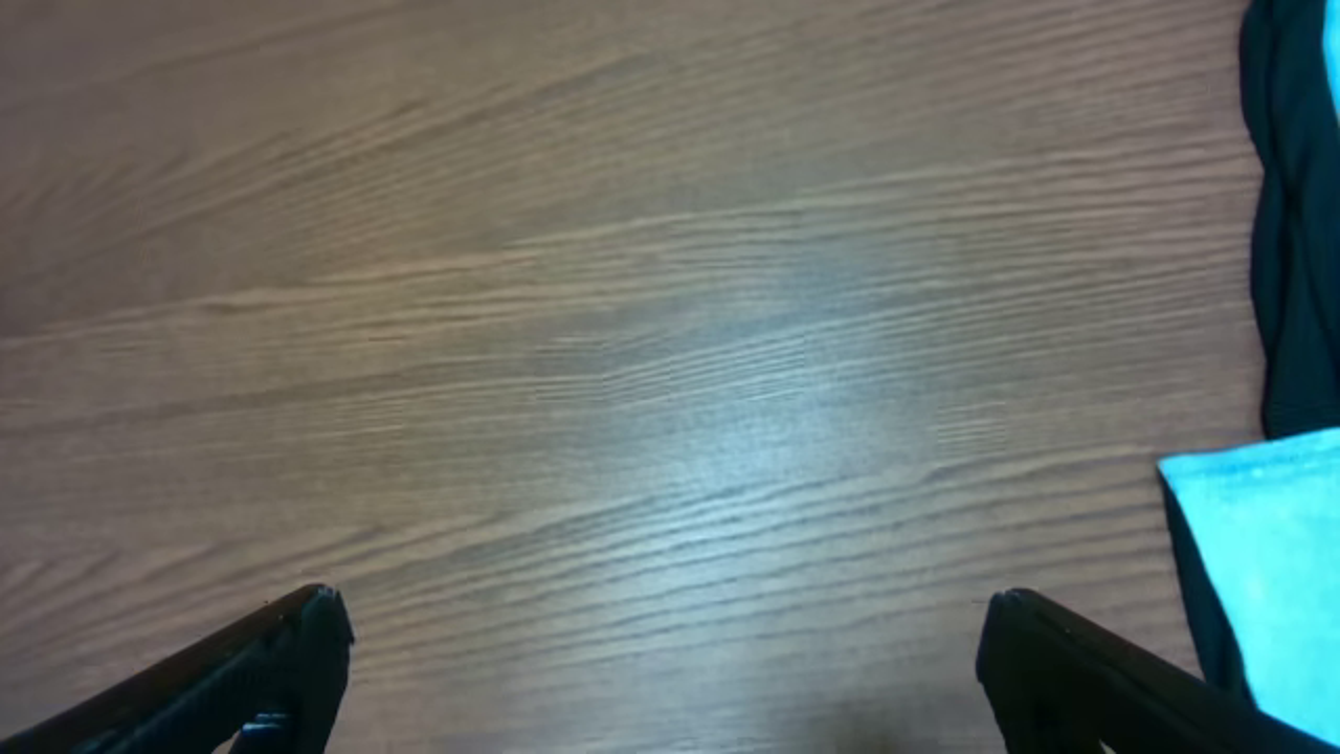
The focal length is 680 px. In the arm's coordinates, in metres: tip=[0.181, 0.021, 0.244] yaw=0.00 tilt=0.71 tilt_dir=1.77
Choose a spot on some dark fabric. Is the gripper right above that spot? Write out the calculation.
Dark fabric: pixel (1286, 86)
Spot straight below the gripper: (753, 576)
Gap right in the picture ≈ 0.279 m
Gap up in the picture ≈ 0.243 m
Picture right, in the arm's axes = (cos(yaw), sin(yaw)) = (cos(0.00), sin(0.00)) = (1.000, 0.000)
Picture up, in the arm's axes = (-sin(yaw), cos(yaw)) = (0.000, 1.000)
Move = gap right * picture right + gap up * picture up = 0.279 * (1.000, 0.000) + 0.243 * (0.000, 1.000) = (0.279, 0.243) m
Goal = tip + move = (0.181, 0.021) + (0.279, 0.243) = (0.460, 0.264) m
Length of the move = sqrt(0.279^2 + 0.243^2) = 0.370 m
Lined up (within 0.02 m)? 0.370 >= 0.02, so no
